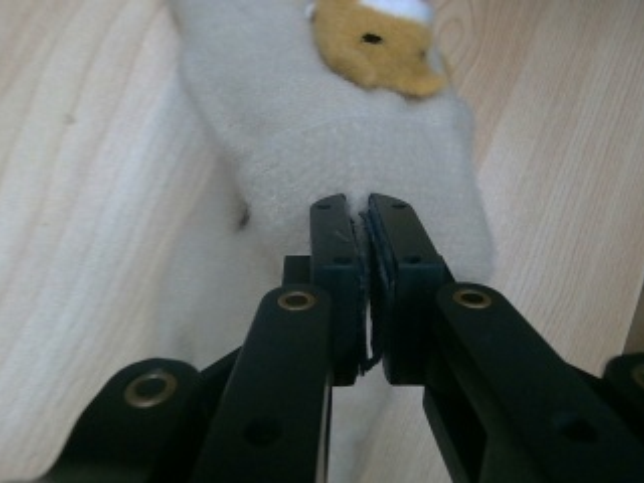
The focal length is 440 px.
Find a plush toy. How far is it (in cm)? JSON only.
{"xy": [371, 33], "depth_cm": 17.3}
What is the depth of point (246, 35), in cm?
16.5
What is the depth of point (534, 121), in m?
0.186
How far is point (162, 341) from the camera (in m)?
0.155
